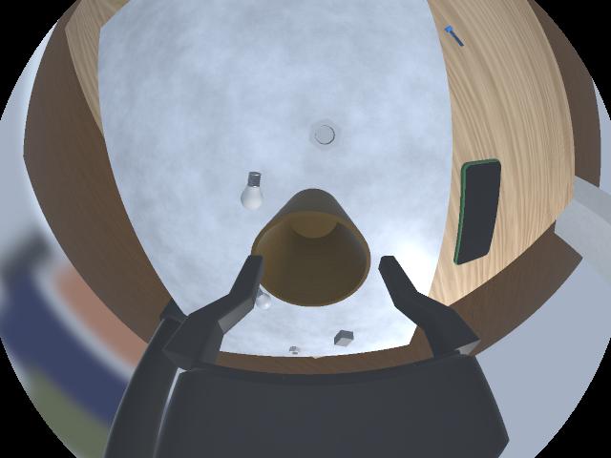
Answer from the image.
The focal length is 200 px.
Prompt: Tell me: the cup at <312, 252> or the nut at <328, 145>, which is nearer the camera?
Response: the nut

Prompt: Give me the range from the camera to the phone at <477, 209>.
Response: 18.0 cm

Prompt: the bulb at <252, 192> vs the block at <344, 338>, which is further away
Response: the block

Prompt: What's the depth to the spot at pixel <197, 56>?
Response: 12.9 cm

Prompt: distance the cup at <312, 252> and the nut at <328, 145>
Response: 10.2 cm

